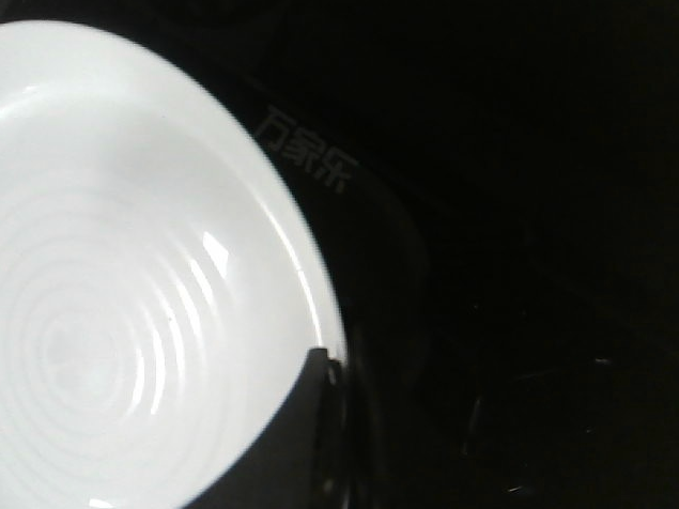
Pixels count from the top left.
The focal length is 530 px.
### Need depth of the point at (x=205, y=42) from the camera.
0.219 meters

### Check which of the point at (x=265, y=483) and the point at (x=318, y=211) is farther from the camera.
the point at (x=318, y=211)

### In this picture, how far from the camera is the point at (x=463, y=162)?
0.196 meters

